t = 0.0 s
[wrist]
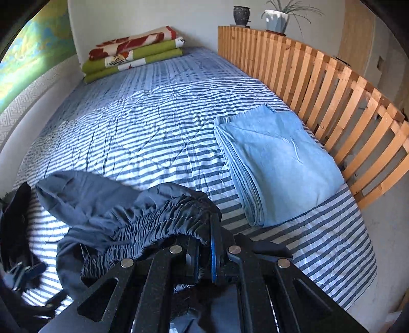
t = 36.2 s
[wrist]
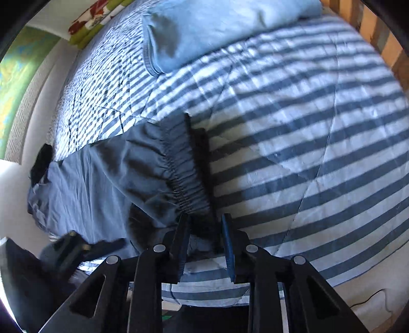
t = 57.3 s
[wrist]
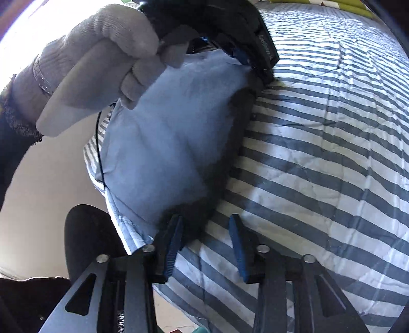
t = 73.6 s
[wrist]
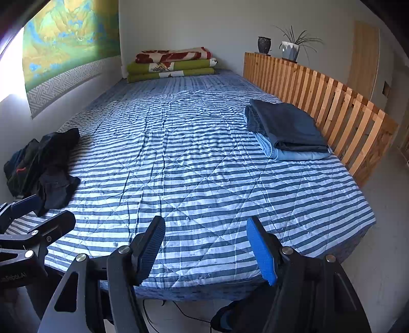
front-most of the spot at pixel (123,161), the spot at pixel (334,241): spot at pixel (334,241)
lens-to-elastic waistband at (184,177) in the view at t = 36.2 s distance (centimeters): 13.2
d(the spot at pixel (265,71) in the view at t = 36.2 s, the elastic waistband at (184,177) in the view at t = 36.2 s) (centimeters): 13.9
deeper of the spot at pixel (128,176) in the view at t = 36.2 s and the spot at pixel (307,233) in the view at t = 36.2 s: spot at pixel (128,176) in the view at t = 36.2 s
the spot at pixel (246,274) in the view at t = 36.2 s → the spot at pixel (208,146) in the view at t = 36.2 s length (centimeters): 12.2
